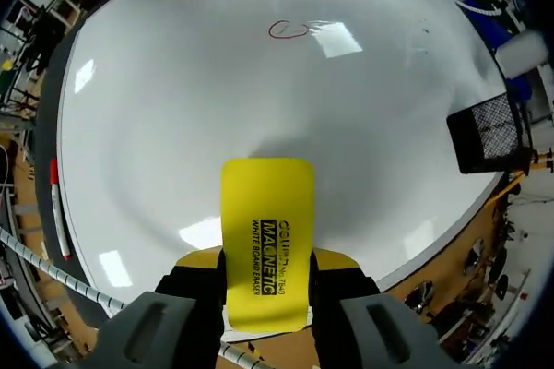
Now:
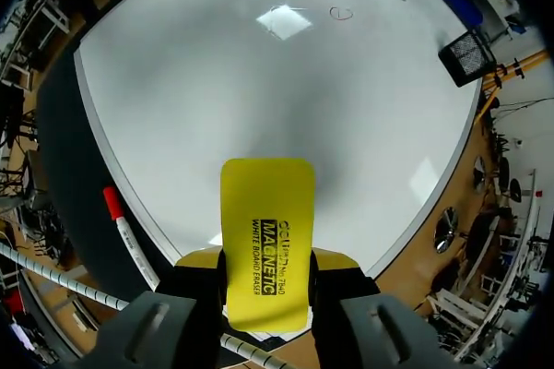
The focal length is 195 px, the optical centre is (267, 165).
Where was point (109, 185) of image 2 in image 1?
[54, 158]
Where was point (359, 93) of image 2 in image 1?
[237, 149]
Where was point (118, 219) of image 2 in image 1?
[53, 185]
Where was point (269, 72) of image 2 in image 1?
[151, 102]
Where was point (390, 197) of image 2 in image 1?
hidden
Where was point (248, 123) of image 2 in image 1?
[118, 150]
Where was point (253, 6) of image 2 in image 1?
[186, 19]
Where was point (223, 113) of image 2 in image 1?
[109, 134]
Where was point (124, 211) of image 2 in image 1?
[58, 181]
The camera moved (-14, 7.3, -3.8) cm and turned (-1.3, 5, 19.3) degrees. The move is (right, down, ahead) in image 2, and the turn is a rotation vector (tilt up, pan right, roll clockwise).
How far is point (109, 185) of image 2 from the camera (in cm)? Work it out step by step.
Match in image 1: (54, 158)
Lens distortion: too large to triangulate
Estimated depth ~ 16.9 cm
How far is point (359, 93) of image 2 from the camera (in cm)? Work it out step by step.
Match in image 1: (237, 149)
Lens distortion: too large to triangulate
Estimated depth ~ 18.4 cm
